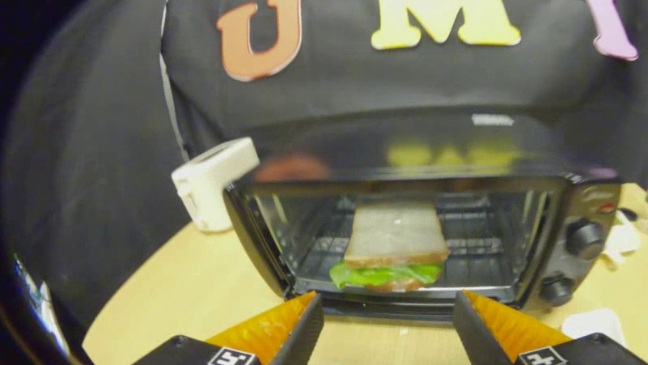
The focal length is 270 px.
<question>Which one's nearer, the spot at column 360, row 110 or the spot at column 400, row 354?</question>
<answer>the spot at column 400, row 354</answer>
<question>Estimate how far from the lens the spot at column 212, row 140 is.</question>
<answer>0.770 meters</answer>
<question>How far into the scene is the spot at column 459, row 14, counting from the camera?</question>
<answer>0.414 meters</answer>
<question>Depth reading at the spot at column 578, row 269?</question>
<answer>0.135 meters</answer>
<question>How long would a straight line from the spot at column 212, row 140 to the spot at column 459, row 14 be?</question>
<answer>0.788 meters</answer>
